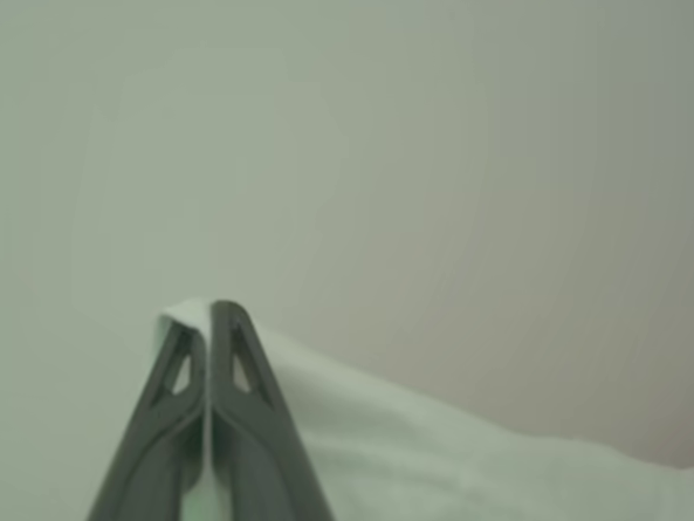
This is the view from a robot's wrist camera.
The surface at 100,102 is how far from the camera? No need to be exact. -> 33 centimeters
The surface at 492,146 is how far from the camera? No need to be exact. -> 44 centimeters
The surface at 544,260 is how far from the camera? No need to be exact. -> 46 centimeters
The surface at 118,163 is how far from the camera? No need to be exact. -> 34 centimeters
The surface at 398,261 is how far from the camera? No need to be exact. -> 41 centimeters
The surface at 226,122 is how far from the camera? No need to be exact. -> 37 centimeters
